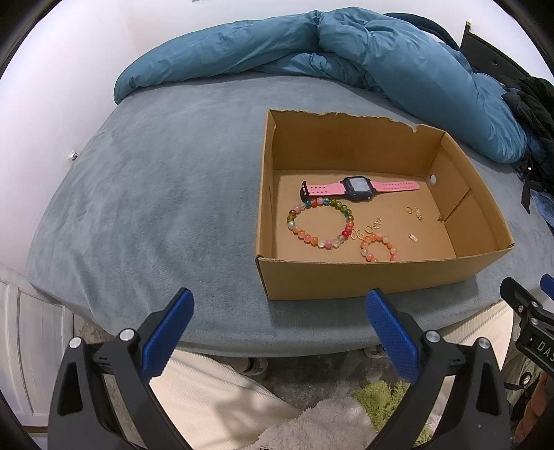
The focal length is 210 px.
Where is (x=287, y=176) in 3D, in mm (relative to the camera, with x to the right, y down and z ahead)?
(16, -92, 331)

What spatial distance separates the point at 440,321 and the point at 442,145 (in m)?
0.28

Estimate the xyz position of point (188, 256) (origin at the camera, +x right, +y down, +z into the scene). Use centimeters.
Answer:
(-11.8, 3.0, 26.5)

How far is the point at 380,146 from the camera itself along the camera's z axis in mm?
288

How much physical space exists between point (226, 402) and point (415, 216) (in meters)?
0.38

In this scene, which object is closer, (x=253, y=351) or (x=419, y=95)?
(x=253, y=351)

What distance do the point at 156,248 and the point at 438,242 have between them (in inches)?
16.68

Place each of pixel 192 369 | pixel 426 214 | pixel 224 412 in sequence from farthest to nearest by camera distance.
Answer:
pixel 426 214
pixel 192 369
pixel 224 412

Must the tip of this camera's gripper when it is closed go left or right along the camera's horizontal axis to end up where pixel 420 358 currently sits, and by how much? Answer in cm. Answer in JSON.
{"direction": "right", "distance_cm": 5.2}

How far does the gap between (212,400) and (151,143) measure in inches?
20.29

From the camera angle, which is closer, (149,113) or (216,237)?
(216,237)

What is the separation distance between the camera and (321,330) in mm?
219

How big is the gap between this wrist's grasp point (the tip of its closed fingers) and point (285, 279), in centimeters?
4.1

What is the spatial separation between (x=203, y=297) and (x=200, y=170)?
0.737 feet

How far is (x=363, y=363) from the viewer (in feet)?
2.03

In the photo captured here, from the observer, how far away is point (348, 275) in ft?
0.53

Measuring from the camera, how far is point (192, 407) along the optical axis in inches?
7.25

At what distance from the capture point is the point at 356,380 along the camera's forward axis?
59.4 centimetres

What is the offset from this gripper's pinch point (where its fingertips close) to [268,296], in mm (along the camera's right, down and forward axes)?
(-9, 33, 91)

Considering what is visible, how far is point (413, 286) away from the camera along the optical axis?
8.09 inches

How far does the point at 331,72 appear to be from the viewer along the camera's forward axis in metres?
0.52

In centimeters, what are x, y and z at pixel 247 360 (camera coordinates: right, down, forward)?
(-8.6, 36.4, 53.0)

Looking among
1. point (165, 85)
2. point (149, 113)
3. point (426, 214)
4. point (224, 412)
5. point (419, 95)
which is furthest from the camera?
point (165, 85)

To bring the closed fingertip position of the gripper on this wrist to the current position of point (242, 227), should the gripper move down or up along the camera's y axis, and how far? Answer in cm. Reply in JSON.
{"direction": "up", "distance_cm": 4.3}

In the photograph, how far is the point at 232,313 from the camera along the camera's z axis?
23.2 cm

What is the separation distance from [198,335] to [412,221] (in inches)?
13.42

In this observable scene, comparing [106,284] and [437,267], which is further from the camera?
[106,284]
